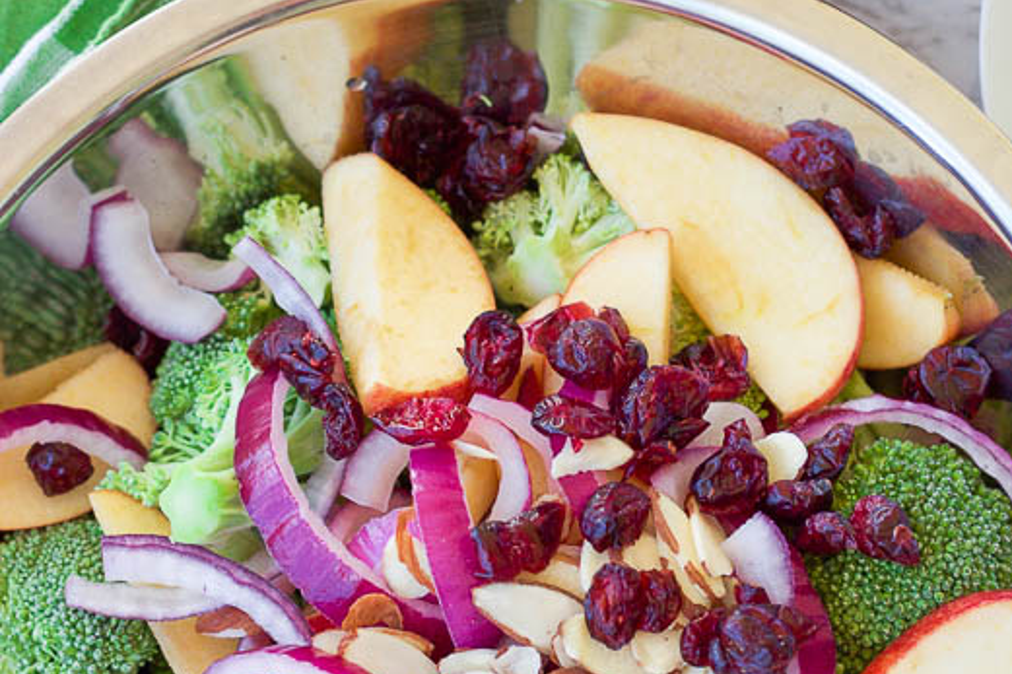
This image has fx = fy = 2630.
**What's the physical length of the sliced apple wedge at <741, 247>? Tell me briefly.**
I'd guess 2.5 in.

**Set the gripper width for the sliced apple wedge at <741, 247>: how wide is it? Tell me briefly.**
1.1 in, roughly.

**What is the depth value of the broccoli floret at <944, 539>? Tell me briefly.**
Close to 18.6 in.

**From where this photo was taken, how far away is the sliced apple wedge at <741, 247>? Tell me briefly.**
Somewhere near 19.1 in.

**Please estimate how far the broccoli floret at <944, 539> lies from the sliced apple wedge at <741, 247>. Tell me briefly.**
2.5 in

